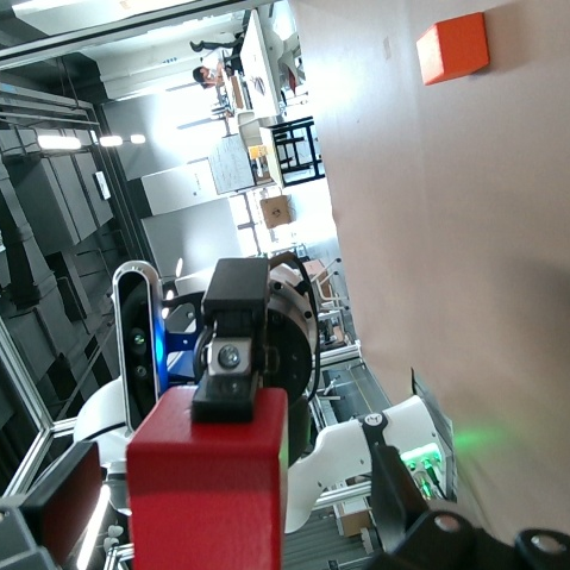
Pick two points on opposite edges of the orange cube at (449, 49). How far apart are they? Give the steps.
True span ≈ 6.6 cm
Edge pixels: (419, 57), (487, 40)
Span in the image = √((487 - 419)² + (57 - 40)²) = 70 px
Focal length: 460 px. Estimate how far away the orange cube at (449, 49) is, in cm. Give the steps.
Distance = focal length · true span / span in the image = 460 · 6.6 / 70 = 43.4 cm
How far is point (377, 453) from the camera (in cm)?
14.0
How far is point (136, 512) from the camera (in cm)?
16.5
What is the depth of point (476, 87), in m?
0.481
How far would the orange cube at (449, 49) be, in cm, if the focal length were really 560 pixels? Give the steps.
Distance = focal length · true span / span in the image = 560 · 6.6 / 70 = 52.8 cm
